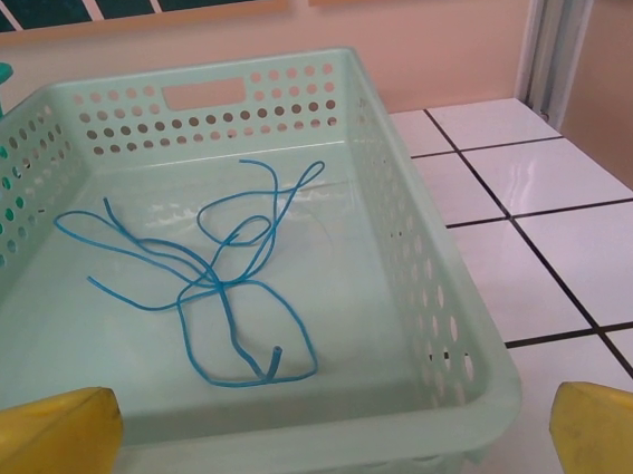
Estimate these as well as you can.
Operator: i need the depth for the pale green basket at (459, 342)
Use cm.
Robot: It's roughly 13.6 cm from the lens.
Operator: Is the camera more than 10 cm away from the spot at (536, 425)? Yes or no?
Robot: yes
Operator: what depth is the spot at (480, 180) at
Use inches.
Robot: About 13.2 in.
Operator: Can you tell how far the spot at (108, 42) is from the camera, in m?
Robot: Somewhere near 0.421 m.
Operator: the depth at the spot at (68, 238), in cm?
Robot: Maybe 32.2 cm.
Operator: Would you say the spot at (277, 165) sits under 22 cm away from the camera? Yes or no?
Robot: no
